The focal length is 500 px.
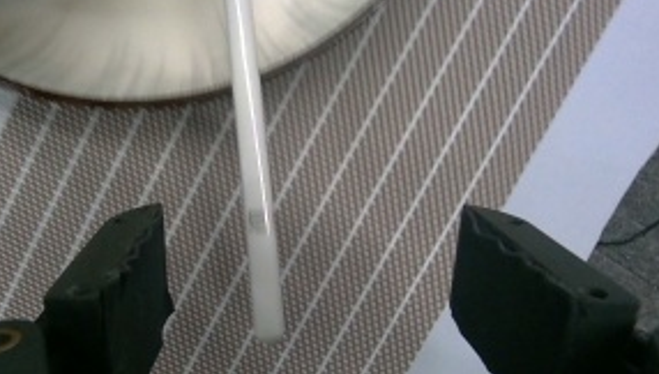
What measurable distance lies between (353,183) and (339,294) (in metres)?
0.036

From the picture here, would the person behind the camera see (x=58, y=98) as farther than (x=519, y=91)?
No

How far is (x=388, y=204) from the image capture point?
16.2 centimetres

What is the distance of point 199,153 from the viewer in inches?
6.11

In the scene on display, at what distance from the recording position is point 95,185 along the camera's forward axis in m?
0.152

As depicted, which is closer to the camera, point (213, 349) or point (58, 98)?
point (58, 98)

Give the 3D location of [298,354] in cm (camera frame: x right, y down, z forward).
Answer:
(-1.0, 5.5, 16.2)

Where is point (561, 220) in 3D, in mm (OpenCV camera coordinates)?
(72, 11, 168)

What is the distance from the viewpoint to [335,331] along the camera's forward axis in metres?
0.162

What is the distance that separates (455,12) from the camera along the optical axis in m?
0.161

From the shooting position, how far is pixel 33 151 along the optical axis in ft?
0.491

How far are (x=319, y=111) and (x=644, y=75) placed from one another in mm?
100

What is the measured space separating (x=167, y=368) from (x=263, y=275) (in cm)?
6.8

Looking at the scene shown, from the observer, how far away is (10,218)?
150 mm

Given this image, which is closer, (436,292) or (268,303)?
(268,303)

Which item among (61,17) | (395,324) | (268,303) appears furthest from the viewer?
(395,324)

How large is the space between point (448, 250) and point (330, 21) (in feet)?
0.262

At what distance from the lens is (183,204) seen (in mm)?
155

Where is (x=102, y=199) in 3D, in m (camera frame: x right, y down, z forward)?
(-0.073, 0.004, 0.153)

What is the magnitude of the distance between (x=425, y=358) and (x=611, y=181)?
81 millimetres

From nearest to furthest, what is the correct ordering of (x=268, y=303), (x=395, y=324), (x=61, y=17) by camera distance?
(x=268, y=303) < (x=61, y=17) < (x=395, y=324)

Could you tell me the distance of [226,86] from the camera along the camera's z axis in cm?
12.4

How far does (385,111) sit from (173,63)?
6.6cm
